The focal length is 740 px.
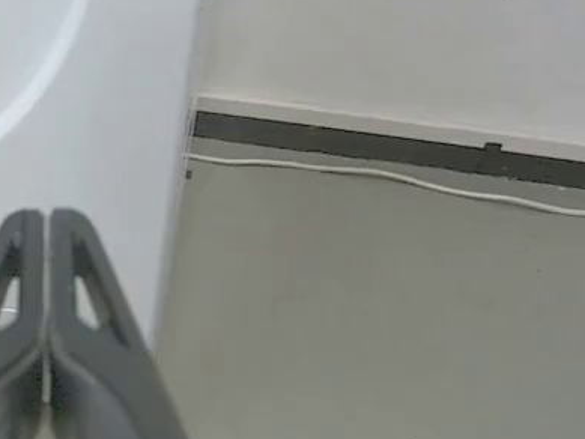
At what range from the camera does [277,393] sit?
76.9cm

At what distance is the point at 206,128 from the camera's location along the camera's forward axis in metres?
1.08

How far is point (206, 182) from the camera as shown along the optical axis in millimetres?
1025

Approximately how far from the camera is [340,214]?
1029 millimetres

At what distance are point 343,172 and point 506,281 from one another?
0.799 feet

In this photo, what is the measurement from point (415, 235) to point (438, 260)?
0.156 feet

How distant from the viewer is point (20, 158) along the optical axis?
48.5 cm

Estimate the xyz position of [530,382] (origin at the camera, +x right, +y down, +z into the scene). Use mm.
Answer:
(223, 161, 859)

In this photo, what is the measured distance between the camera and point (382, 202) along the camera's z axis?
1.06m

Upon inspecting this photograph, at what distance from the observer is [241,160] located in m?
1.07

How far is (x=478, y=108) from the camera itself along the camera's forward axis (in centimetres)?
108.6

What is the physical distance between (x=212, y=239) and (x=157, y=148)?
463 mm

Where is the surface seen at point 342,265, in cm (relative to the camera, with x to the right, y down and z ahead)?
(5.3, 5.3, 94.5)

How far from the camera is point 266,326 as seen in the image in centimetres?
84.0

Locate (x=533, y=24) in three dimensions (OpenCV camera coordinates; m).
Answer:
(0.275, -0.236, 1.019)
